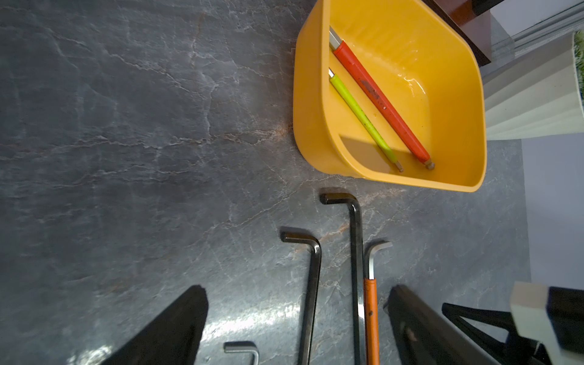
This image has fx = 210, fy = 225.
To line the hand up with the red hex key at 378,98, how far left or right, and how far up or down? Answer in a sentence. Along its own axes, the gripper should go toward the red hex key at 378,98 by 97 mm to the right and 61 mm up.
How far does the hand have to reach forward to get level with the red hex key at 378,98? Answer in a sentence. The red hex key at 378,98 lies ahead of the gripper tips, along the gripper axis, by 185 mm.
Before grasping the black keys at 312,283, does the gripper need to go left? nope
What's the approach distance from the fingertips to the black keys at 312,283? Answer in a sentence. The gripper's remaining advance to be level with the black keys at 312,283 is 62 mm.
